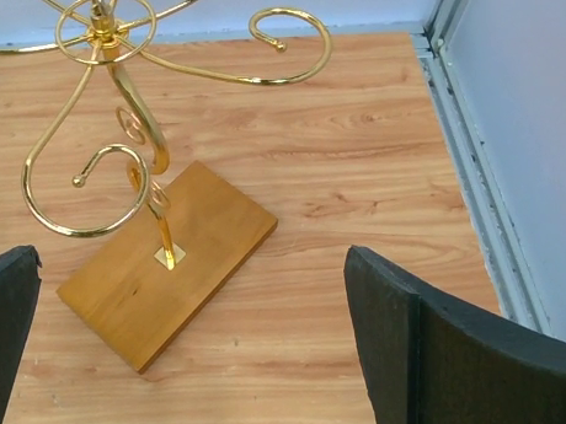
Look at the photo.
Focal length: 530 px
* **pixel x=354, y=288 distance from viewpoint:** 14.5 centimetres
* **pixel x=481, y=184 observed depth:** 65.6 centimetres
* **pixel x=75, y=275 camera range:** 52.0 centimetres
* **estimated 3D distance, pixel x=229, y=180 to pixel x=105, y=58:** 33.4 centimetres
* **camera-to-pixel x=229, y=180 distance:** 61.3 centimetres
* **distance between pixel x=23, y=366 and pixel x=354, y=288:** 45.6 centimetres
